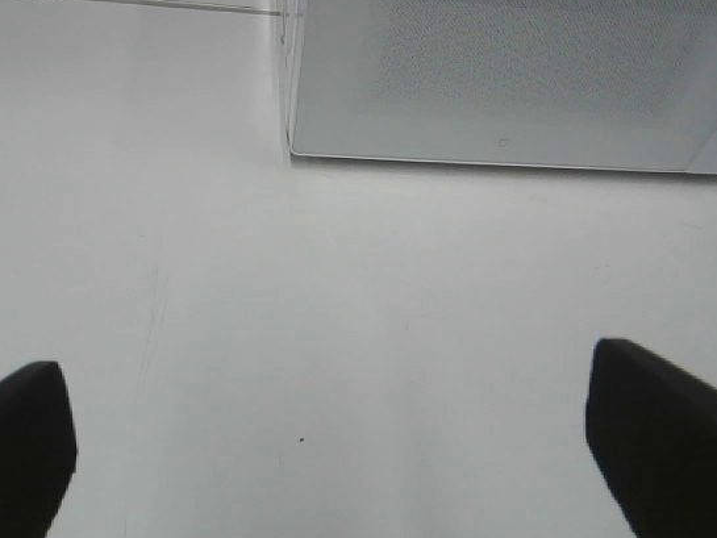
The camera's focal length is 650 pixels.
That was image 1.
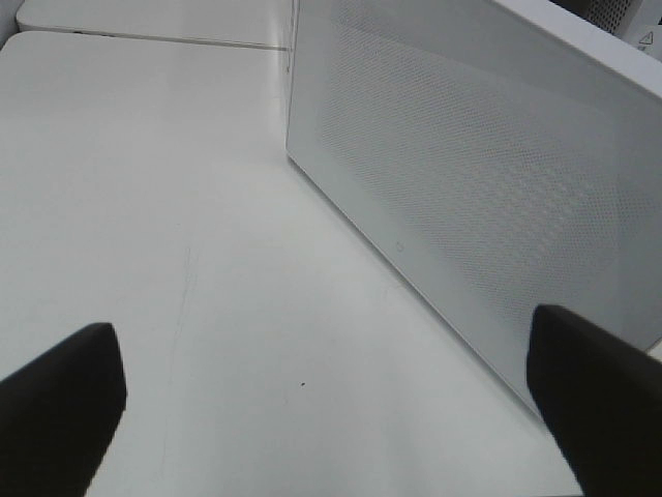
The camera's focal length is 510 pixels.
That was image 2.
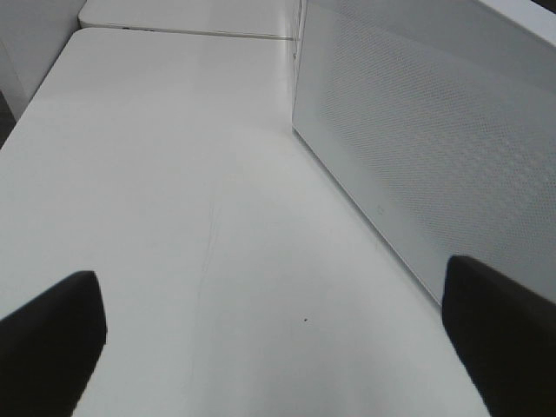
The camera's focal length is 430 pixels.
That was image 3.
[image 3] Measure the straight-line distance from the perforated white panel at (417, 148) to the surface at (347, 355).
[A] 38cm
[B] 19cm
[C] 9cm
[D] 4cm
B
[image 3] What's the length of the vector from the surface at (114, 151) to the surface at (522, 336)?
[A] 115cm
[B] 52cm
B
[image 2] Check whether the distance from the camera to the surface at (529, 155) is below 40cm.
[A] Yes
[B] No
A
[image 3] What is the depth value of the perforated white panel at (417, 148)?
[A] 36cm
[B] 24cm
A
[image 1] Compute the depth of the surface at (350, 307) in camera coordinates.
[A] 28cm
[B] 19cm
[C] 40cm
C
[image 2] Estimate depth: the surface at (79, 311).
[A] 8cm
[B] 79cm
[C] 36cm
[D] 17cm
C
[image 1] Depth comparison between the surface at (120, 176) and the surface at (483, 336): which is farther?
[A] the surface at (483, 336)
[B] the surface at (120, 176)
B
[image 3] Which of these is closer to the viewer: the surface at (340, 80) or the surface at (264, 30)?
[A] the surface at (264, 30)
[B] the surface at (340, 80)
B
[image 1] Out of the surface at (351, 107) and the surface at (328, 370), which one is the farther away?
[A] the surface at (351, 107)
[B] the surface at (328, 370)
A
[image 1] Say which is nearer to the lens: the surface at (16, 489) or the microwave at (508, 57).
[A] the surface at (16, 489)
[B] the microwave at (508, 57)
A
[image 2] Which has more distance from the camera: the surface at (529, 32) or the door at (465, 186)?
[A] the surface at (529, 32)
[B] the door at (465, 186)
B
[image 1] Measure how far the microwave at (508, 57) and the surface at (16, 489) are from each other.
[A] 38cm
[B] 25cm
A
